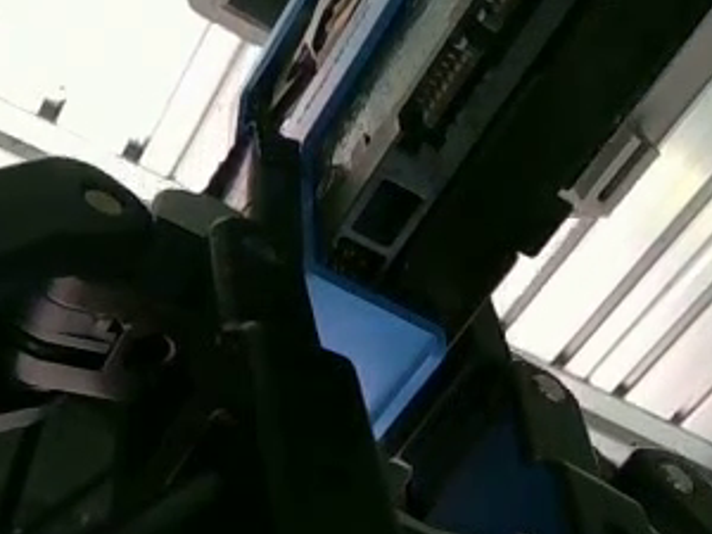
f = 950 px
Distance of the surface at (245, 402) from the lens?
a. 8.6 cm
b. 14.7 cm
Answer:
a
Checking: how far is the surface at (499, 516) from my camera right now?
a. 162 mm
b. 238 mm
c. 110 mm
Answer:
c
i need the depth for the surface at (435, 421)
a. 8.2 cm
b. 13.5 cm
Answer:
b
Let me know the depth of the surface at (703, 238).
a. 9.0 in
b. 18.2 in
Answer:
b
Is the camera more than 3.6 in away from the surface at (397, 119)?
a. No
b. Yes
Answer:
b
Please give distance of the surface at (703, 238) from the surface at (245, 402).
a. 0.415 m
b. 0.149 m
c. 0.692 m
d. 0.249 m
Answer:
a
